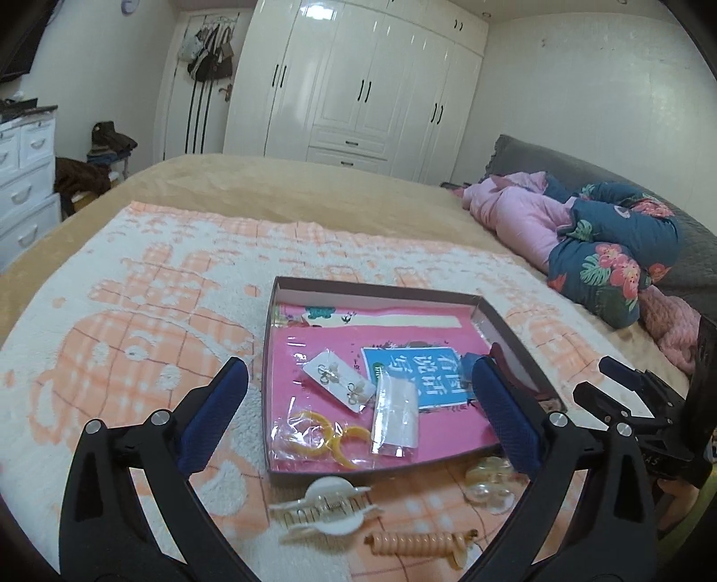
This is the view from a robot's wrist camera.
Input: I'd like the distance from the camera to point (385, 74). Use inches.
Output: Roughly 80.0 in
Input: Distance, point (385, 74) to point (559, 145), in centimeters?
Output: Roughly 166.2 cm
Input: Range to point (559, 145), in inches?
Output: Roughly 57.0 in
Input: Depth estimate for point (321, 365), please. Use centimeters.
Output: Roughly 24.5 cm
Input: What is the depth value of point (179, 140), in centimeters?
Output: Roughly 225.4 cm
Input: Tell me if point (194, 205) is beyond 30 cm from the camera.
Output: Yes
